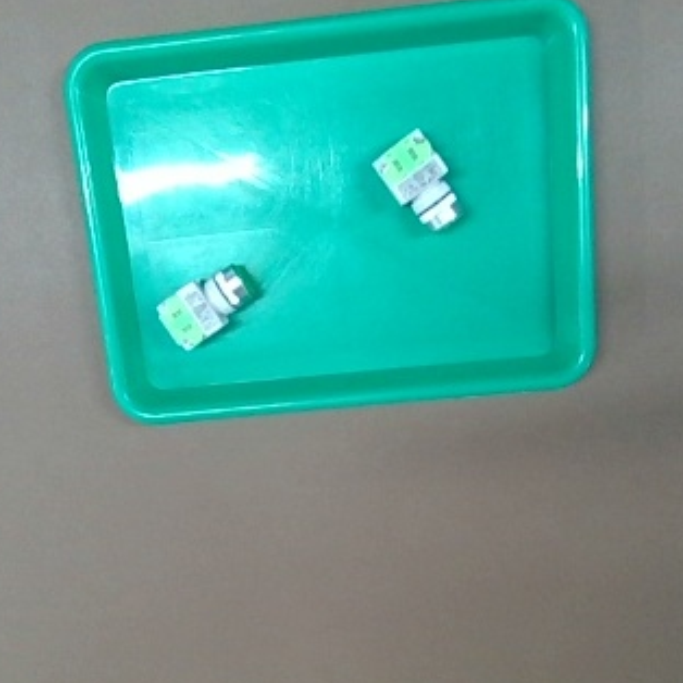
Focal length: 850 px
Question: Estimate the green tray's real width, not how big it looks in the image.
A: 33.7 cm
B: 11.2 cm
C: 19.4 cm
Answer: A

